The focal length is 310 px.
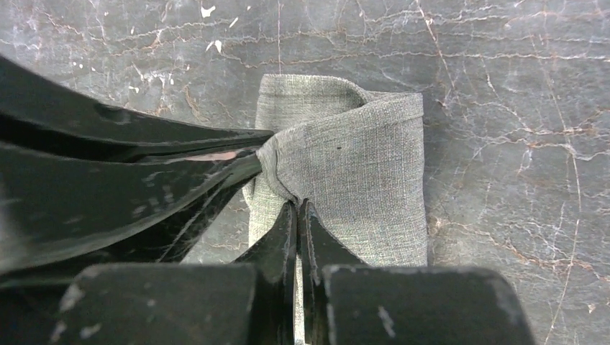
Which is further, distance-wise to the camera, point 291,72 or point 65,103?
point 291,72

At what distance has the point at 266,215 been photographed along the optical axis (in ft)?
0.53

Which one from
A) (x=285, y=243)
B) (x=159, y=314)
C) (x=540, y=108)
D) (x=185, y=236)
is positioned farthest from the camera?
(x=540, y=108)

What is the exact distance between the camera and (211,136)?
11.6 centimetres

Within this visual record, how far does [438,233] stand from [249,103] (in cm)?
13.3

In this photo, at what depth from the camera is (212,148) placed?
0.376 ft

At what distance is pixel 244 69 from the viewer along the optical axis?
0.20 meters

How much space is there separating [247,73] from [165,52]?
0.07 metres

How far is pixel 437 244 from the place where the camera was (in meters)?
0.16

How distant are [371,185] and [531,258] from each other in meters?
0.08

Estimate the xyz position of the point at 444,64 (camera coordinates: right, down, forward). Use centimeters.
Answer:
(7.3, -5.6, 15.9)

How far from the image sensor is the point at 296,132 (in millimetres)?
145

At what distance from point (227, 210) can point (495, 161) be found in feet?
0.51

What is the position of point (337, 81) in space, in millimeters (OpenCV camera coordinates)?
(17, -47, 157)

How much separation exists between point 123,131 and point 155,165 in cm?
1.3

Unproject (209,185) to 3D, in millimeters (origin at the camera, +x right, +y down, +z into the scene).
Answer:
(-32, 4, 105)

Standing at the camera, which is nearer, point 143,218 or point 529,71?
point 143,218

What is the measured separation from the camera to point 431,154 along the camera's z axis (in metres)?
0.16

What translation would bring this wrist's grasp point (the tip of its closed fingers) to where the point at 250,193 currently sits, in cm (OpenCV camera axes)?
(-2.6, -0.6, 1.5)

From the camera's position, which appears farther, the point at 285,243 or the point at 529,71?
the point at 529,71

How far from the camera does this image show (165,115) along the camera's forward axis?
0.707ft

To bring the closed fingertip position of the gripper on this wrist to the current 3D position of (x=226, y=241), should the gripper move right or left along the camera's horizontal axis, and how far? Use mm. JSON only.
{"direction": "left", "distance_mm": 48}

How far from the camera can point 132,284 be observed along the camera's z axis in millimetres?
33

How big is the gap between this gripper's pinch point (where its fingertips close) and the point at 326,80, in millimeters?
67

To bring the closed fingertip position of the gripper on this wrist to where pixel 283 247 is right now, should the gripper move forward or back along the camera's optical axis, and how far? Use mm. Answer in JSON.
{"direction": "back", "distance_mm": 60}

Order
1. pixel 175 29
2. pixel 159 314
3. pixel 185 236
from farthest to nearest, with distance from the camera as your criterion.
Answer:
pixel 175 29 → pixel 185 236 → pixel 159 314

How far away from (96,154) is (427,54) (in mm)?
155
